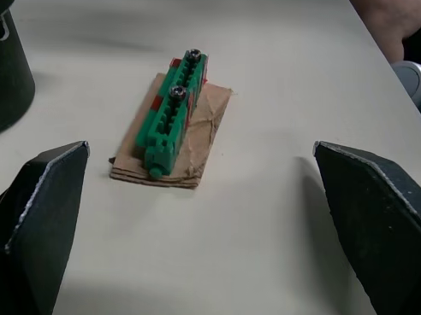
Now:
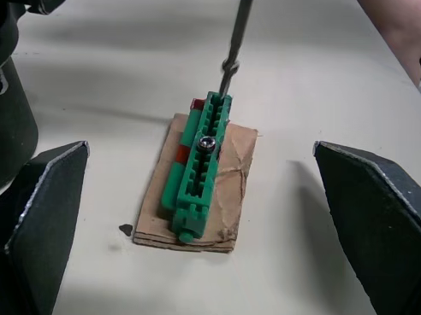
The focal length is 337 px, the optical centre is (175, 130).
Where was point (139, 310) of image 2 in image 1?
[114, 232]
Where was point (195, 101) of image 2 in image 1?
[174, 60]
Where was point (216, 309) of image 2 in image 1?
[181, 232]
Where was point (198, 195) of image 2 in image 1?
[166, 134]
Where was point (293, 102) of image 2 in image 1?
[263, 64]
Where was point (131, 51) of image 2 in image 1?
[114, 16]
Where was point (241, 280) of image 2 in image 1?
[205, 210]
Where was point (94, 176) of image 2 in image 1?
[77, 124]
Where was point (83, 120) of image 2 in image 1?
[68, 76]
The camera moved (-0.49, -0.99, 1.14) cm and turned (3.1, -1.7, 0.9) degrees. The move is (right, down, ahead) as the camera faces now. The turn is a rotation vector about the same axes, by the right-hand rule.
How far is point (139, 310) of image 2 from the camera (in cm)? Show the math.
Same point in image 1: (114, 232)
Lens distortion: small
Corrected for the turn = (114, 232) rotated by (-3.1, 1.7, -0.9) degrees = (125, 253)
Parallax in y = 253 − 310 = -57 px
Pixels from centre = 253 − 130 = 123 px
Depth = (focal length × move down − pixels from centre × move ahead) / parallax = (337 × (-0.99) − 123 × 1.14) / (-57) = (-333.63 − 140.22) / (-57) = -473.85 / (-57) = 8.3 cm
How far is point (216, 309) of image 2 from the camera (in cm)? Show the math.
Same point in image 1: (181, 232)
Lens distortion: small
Corrected for the turn = (181, 232) rotated by (-3.1, 1.7, -0.9) degrees = (193, 252)
Parallax in y = 252 − 309 = -57 px
Pixels from centre = 252 − 130 = 122 px
Depth = (focal length × move down − pixels from centre × move ahead) / parallax = (337 × (-0.99) − 122 × 1.14) / (-57) = (-333.63 − 139.08) / (-57) = -472.71 / (-57) = 8.3 cm
